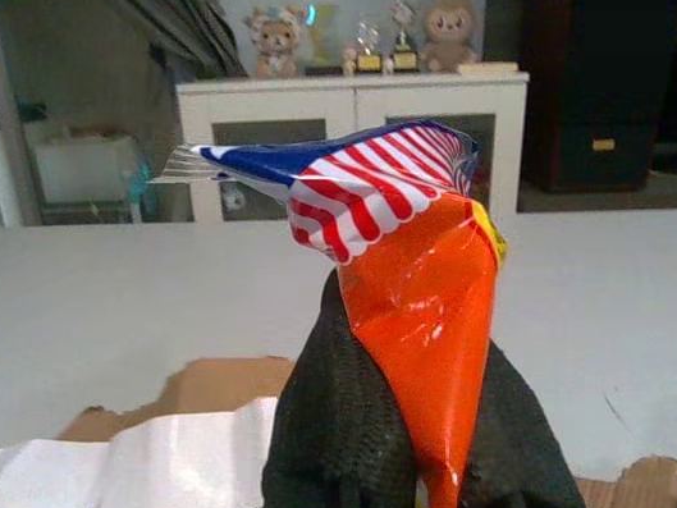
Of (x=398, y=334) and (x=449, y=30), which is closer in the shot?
(x=398, y=334)

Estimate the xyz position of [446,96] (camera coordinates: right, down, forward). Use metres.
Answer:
(0.216, -0.318, 1.038)

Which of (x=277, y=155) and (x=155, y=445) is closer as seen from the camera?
(x=277, y=155)

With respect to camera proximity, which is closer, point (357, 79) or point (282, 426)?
point (282, 426)

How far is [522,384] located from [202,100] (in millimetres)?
1063

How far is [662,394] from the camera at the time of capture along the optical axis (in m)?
0.341

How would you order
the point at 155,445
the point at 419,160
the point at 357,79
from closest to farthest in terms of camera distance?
1. the point at 419,160
2. the point at 155,445
3. the point at 357,79

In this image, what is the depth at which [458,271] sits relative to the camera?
67mm

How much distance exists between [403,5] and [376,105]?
1.224ft

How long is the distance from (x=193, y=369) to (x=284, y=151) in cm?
28.2

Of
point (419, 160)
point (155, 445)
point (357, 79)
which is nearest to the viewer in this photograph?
point (419, 160)

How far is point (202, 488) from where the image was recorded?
265 mm

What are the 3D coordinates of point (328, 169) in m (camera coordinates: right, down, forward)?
(-0.001, -0.012, 0.075)

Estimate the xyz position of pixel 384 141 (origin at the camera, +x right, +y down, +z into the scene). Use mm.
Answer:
(8, -18, 85)

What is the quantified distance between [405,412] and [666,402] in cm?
34.7

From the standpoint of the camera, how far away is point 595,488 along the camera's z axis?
0.251 m

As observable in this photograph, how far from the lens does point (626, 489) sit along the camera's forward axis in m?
0.230

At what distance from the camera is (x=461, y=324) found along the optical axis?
0.211 ft

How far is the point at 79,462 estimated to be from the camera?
0.922 feet

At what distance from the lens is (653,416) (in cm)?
32.1

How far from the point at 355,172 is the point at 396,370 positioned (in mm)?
28

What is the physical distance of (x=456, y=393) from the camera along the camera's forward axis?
0.061m
